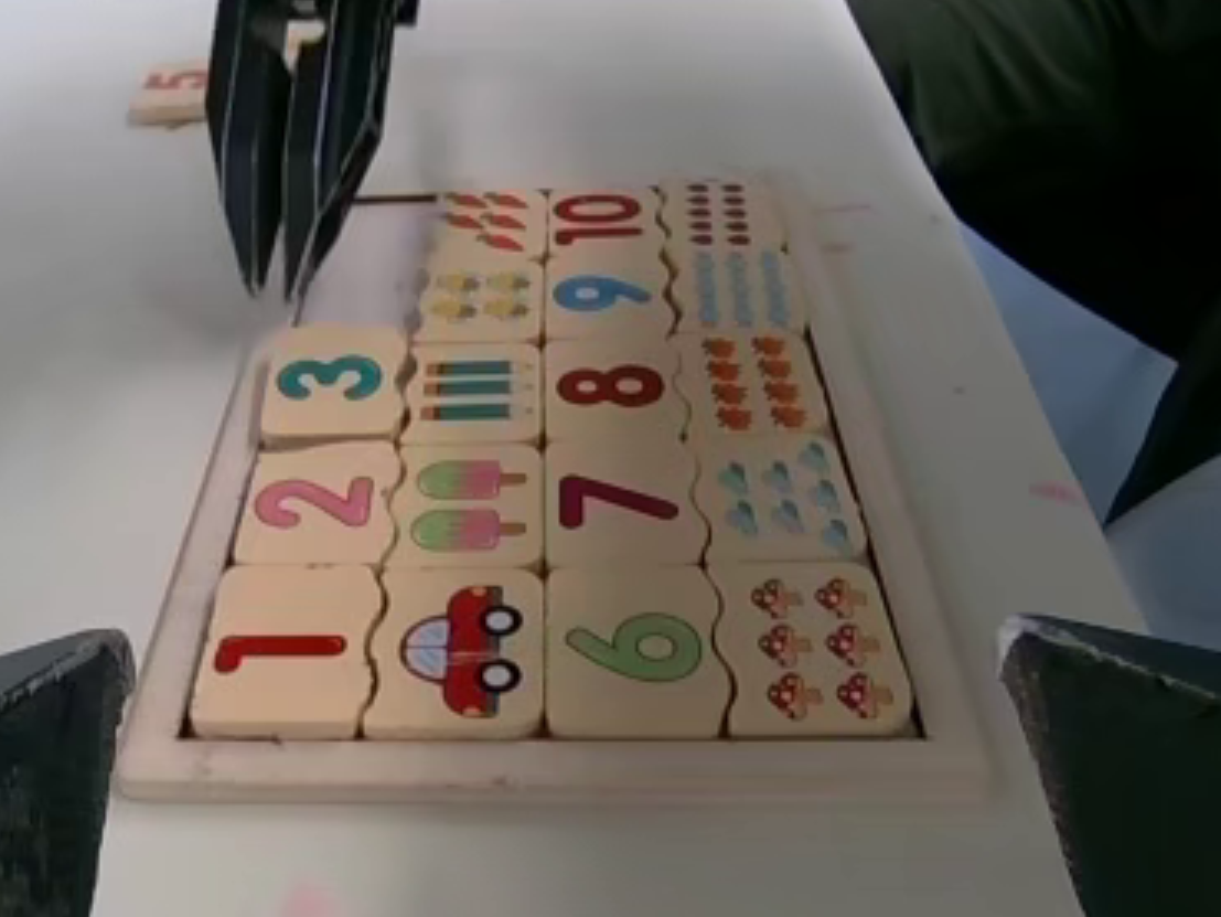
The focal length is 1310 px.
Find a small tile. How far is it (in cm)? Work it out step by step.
Location: (633, 663)
Endpoints: (547, 652), (716, 652)
Span in the image = 716 − 547 = 169 px
Physical span ≈ 2.7 cm
Distance = focal length × physical span ÷ span in the image = 1310 × 2.7 ÷ 169 = 20.9 cm
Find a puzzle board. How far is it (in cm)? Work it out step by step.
Location: (554, 531)
Endpoints: (203, 491), (898, 491)
Span in the image = 898 − 203 = 695 px
Physical span ≈ 13.1 cm
Distance = focal length × physical span ÷ span in the image = 1310 × 13.1 ÷ 695 = 24.7 cm
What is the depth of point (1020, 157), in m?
0.945
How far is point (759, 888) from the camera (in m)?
0.182
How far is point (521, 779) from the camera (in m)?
0.196
